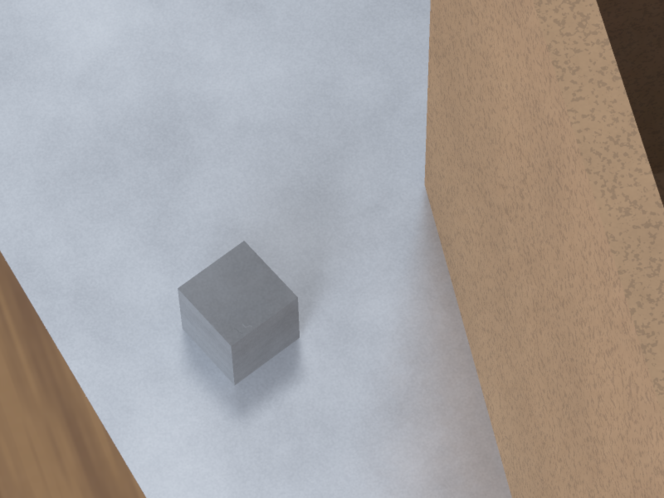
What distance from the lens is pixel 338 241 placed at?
0.866 m

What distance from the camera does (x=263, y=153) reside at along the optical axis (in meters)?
0.882

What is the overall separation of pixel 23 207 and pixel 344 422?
12.1cm

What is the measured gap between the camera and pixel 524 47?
66.3 centimetres

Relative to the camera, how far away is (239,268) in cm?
83.4

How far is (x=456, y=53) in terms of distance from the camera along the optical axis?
76.5 cm

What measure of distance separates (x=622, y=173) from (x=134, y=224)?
0.912 feet

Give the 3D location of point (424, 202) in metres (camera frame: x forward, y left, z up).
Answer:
(0.873, -0.028, 0.014)

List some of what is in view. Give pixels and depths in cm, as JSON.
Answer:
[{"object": "cube", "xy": [239, 312], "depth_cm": 82.6}]

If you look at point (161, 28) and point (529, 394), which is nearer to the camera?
point (529, 394)

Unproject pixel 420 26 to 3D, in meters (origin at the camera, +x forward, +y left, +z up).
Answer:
(0.904, -0.028, 0.069)

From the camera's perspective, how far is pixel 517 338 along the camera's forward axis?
29.81 inches

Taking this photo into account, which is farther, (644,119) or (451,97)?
(644,119)

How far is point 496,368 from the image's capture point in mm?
804

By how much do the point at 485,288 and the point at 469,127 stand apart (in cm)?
5.2

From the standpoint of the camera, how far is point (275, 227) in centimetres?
86.9

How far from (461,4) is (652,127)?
12.8cm
